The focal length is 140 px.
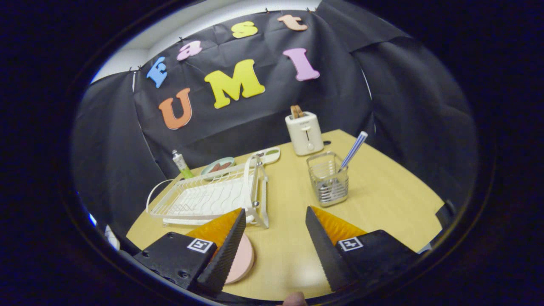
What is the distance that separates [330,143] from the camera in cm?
56.3

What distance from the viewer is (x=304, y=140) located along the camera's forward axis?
50.2 cm

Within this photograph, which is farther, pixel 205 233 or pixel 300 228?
pixel 300 228

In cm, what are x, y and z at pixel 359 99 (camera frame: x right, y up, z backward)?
(54.3, 42.1, -69.1)

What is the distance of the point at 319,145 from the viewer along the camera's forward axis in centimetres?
50.8

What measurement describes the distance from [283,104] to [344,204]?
2.268 feet

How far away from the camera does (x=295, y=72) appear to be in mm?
666

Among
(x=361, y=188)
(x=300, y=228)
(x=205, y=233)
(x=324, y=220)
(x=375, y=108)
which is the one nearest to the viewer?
(x=205, y=233)

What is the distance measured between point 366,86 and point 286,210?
947mm

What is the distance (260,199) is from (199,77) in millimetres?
907

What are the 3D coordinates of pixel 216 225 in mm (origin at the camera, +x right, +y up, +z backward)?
(-53, -70, -97)

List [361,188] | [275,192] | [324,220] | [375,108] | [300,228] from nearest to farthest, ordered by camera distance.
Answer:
[324,220] → [300,228] → [361,188] → [275,192] → [375,108]

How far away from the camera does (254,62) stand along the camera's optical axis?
2.092 ft

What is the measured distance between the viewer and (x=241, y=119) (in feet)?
2.549

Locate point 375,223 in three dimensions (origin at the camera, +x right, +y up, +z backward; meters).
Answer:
(0.185, -0.143, -0.170)

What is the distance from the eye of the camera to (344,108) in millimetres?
738

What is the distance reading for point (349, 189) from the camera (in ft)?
0.941

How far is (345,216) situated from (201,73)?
1065 millimetres

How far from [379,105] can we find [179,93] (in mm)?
1331

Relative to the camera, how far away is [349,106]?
2.387ft

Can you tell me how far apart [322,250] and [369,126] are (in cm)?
96.7

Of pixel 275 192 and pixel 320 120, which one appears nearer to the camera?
pixel 275 192

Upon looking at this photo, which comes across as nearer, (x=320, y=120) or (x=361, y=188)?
(x=361, y=188)
